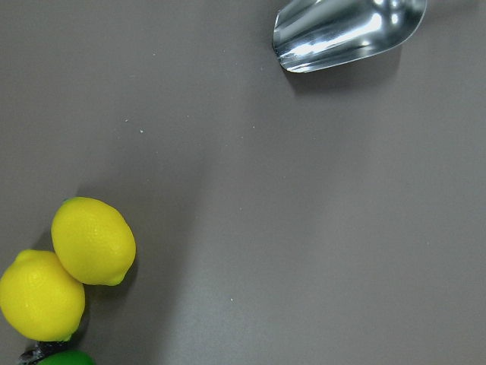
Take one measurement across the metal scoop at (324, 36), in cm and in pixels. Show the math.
Physical size ~ 13.5 cm
Endpoints: (272, 36), (410, 36)
Size in the image = 410 - 272 = 138 px
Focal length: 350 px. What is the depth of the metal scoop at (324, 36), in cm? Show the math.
Depth = focal length * physical size / size in the image = 350 * 13.5 / 138 = 34.2 cm
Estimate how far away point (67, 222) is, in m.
0.316
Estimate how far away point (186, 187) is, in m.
0.374
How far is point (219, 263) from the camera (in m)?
0.372
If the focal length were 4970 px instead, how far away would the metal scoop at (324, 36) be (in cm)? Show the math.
Depth = focal length * physical size / size in the image = 4970 * 13.5 / 138 = 486.2 cm
